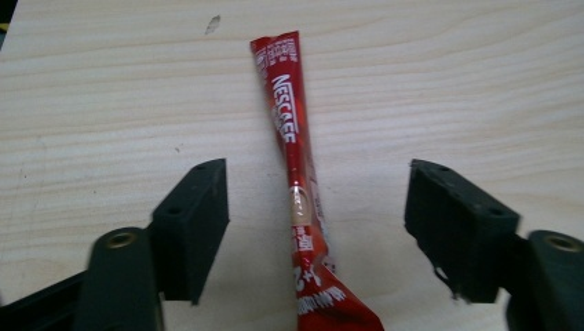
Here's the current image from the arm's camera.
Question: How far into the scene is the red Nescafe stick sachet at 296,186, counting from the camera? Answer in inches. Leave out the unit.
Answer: 4.2

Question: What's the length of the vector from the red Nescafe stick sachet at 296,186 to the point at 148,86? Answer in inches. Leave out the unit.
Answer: 3.8

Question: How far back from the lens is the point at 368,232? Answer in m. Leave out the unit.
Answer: 0.120

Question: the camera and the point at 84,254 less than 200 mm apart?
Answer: Yep

